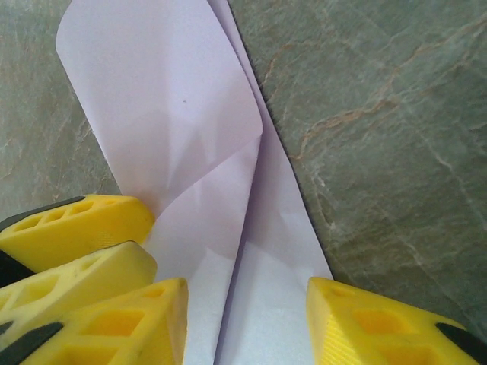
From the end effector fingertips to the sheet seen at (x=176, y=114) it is 7.4 centimetres.
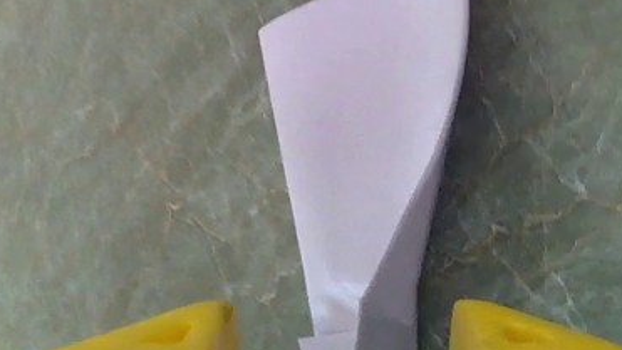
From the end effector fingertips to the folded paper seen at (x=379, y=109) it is 9.8 centimetres.
